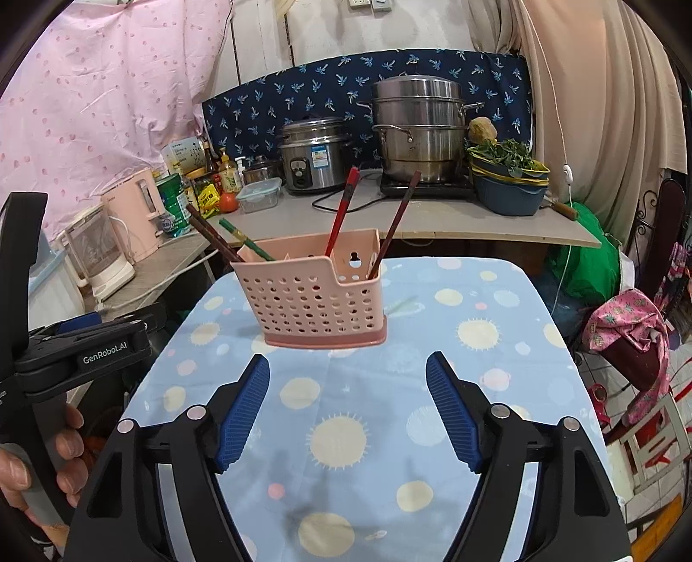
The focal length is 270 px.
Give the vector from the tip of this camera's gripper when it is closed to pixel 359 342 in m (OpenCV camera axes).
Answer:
(0.014, 0.035, 0.235)

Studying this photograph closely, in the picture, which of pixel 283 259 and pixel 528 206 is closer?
pixel 283 259

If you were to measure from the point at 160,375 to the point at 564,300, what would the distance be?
1.118 meters

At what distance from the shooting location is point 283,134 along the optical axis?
0.769 metres

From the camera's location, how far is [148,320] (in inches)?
5.66

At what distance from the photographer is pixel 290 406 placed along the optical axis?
30.0 centimetres

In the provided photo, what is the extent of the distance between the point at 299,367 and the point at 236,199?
0.657 metres

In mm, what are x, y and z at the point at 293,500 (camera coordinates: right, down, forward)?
(-55, 210, 204)

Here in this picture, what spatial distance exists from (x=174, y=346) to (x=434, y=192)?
0.737 meters

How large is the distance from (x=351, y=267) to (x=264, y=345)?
17.8 centimetres

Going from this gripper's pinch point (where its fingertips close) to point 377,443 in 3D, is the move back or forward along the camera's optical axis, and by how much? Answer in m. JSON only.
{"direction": "forward", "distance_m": 0.118}

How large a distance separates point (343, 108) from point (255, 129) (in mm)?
411

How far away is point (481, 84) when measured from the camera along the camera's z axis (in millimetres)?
710

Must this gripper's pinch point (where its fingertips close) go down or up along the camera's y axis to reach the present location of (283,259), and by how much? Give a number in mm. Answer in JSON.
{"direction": "up", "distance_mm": 80}

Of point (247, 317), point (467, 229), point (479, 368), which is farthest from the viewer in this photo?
point (467, 229)

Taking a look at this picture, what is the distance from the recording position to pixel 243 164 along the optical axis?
41.69 inches

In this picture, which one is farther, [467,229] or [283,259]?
[467,229]

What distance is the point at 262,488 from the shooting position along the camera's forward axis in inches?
8.46

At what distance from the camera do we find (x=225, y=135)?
1.023 metres

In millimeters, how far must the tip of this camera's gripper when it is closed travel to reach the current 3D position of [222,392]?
64

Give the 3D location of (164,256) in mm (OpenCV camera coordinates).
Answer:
(-490, -92, 592)

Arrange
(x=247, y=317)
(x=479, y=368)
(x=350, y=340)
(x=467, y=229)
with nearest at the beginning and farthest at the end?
(x=479, y=368), (x=350, y=340), (x=247, y=317), (x=467, y=229)

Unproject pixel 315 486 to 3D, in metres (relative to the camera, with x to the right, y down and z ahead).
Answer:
(-0.033, 0.197, 0.217)

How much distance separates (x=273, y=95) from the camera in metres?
0.876

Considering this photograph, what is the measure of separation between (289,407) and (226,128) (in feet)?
4.075

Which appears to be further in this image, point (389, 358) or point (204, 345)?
point (204, 345)

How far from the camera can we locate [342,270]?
36.5cm
